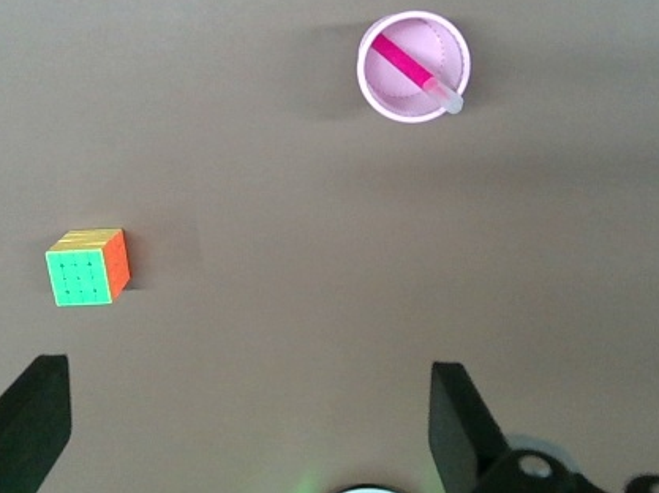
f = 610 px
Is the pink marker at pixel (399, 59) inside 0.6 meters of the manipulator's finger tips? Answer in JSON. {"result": true}
